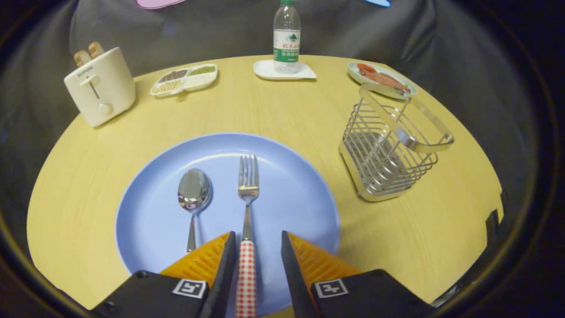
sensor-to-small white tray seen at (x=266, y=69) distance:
43.0 centimetres
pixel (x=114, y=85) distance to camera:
23.1 centimetres
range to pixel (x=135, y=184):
15.3 centimetres
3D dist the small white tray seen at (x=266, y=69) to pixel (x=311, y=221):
43.2 centimetres
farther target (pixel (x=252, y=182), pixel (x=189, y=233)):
pixel (x=252, y=182)
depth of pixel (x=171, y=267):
7.4 centimetres
